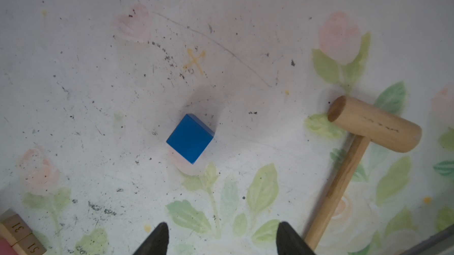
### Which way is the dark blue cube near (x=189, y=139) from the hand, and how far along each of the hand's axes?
Expressed in the hand's own frame, the displacement to the dark blue cube near (x=189, y=139) is 2.7 centimeters to the left, 1.8 centimeters up and 6.9 centimeters forward.

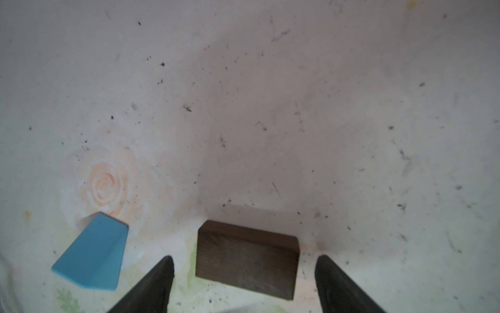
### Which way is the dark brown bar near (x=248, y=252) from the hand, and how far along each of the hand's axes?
Expressed in the hand's own frame, the displacement to the dark brown bar near (x=248, y=252) is 0.3 centimeters to the right, 0.0 centimeters up and 0.8 centimeters forward.

